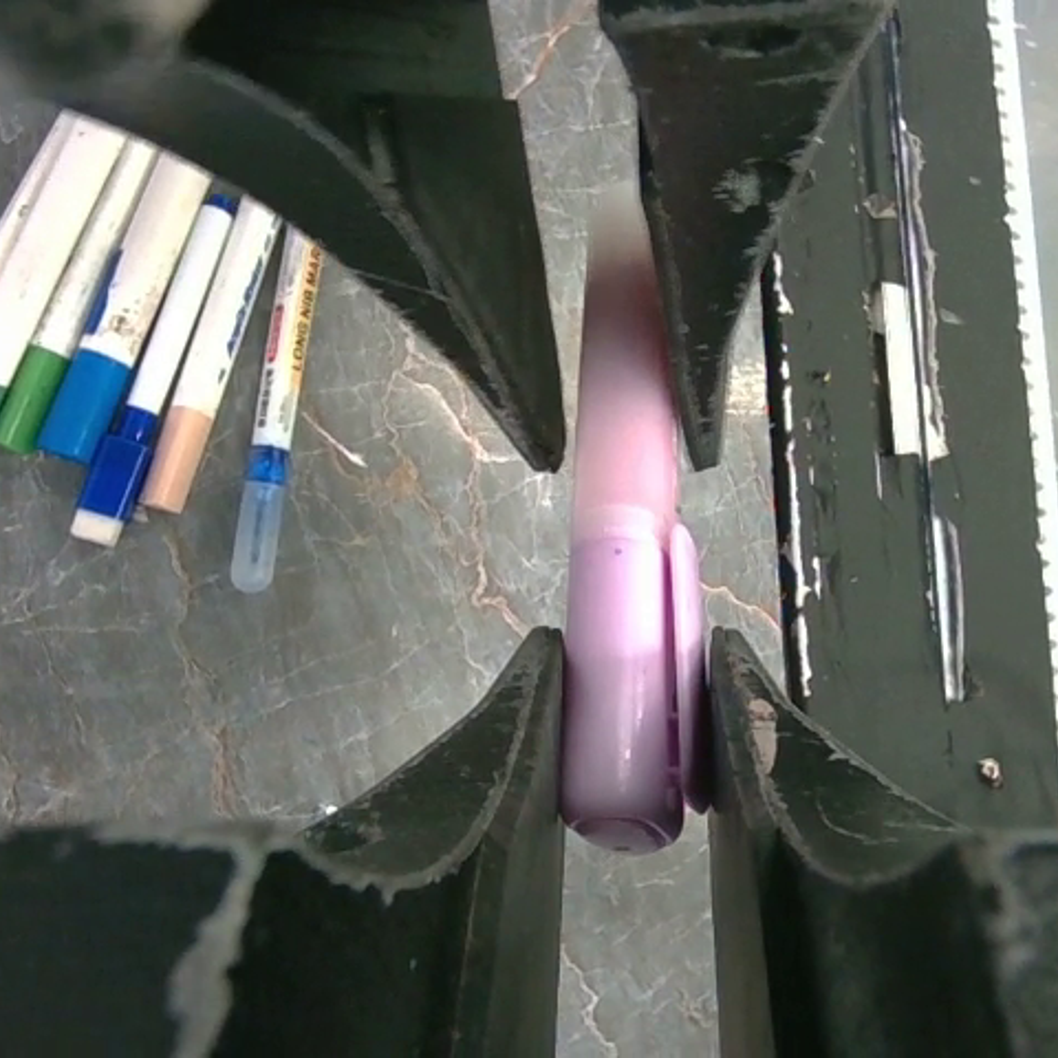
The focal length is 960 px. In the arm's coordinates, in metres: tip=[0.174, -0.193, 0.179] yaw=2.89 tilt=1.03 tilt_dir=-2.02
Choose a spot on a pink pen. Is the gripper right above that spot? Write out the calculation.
Pink pen: at (633, 776)
Going straight down, the gripper lands at: (639, 650)
Offset right in the picture ≈ -0.009 m
Offset up in the picture ≈ -0.016 m
Picture right, in the arm's axes = (cos(yaw), sin(yaw)) = (cos(2.89), sin(2.89)) = (-0.969, 0.249)
Picture up, in the arm's axes = (-sin(yaw), cos(yaw)) = (-0.249, -0.969)
Move = offset right × picture right + offset up × picture up = -0.009 × (-0.969, 0.249) + (-0.016) × (-0.249, -0.969) = (0.013, 0.013) m
New position = tip + move = (0.174, -0.193) + (0.013, 0.013) = (0.187, -0.180) m
Distance to move = √(0.013² + 0.013²) = 0.018 m
Lined up (within 0.02 m)? 0.018 < 0.02, so yes
